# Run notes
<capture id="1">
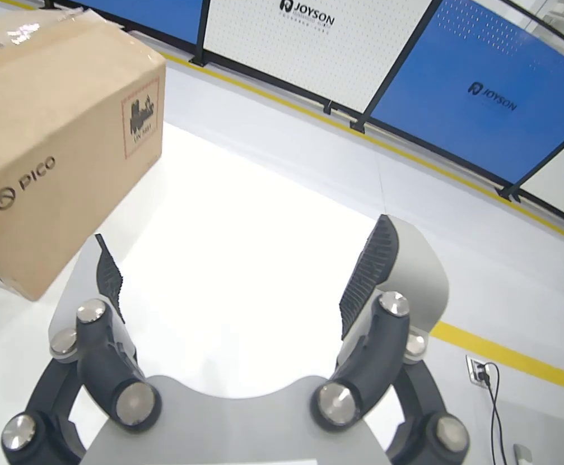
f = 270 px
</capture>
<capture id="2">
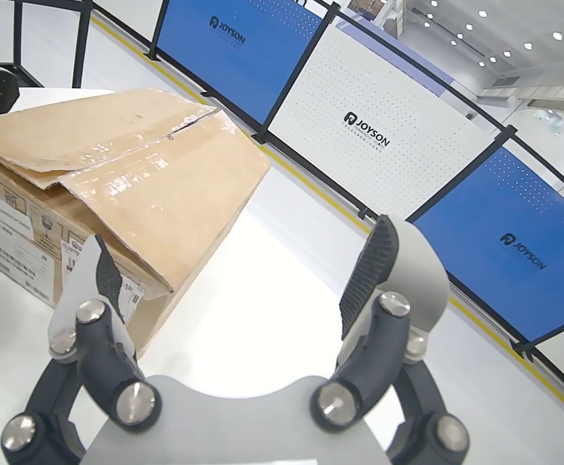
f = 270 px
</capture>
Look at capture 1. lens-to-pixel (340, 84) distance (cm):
219.7
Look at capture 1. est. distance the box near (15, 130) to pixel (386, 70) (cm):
245.1
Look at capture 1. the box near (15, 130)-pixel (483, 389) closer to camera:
box near (15, 130)
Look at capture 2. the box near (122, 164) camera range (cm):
25.2
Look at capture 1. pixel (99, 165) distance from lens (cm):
28.4
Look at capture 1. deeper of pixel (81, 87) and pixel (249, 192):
pixel (249, 192)
